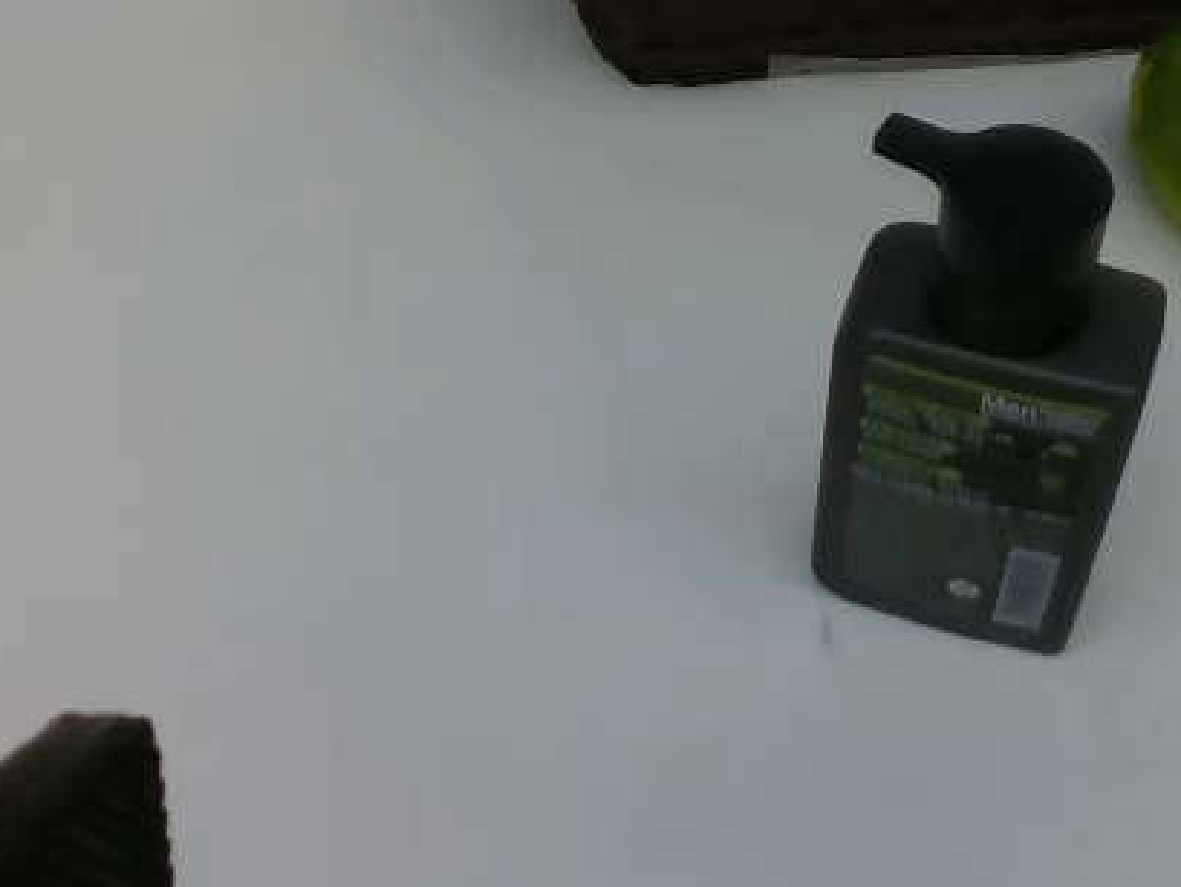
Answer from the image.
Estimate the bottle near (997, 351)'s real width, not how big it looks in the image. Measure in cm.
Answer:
6.1 centimetres wide.
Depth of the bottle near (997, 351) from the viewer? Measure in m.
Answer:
The camera is 0.345 metres from the bottle near (997, 351).
